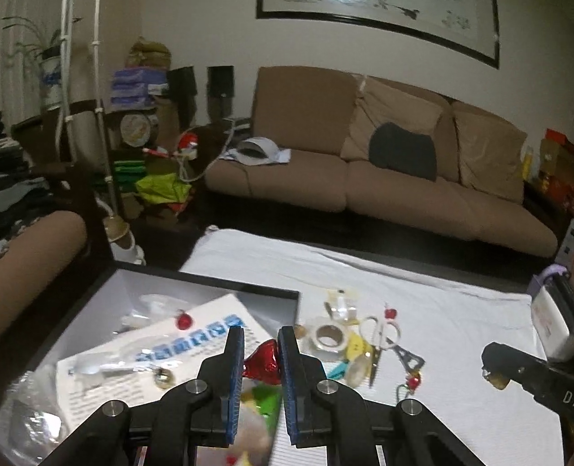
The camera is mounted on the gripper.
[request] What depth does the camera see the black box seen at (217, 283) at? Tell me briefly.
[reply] Somewhere near 14.1 inches.
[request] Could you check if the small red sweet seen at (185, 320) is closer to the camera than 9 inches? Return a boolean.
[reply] false
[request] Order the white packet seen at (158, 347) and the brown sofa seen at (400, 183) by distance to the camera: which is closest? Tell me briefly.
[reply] I'd say the white packet.
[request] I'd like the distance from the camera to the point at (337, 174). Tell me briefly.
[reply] Looks like 47.5 inches.
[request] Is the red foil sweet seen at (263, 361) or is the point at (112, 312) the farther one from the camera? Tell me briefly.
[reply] That would be the point at (112, 312).
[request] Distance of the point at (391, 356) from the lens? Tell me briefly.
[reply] Somewhere near 15.5 inches.
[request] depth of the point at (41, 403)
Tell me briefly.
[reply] I'd estimate 6.1 inches.
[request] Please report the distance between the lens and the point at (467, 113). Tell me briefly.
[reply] Approximately 51.8 inches.
